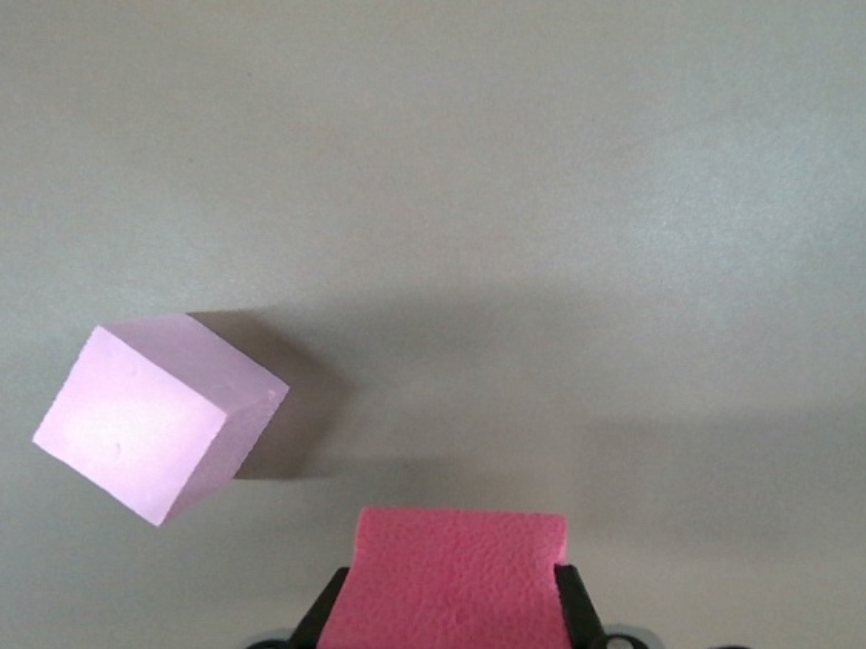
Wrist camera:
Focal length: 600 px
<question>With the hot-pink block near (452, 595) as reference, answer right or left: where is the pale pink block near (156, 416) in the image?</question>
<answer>left</answer>
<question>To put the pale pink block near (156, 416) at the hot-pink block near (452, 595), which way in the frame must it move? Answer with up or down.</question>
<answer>down</answer>
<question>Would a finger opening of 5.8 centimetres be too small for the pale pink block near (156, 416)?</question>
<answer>Yes</answer>
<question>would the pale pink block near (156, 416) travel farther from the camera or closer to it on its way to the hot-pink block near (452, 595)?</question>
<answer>closer</answer>
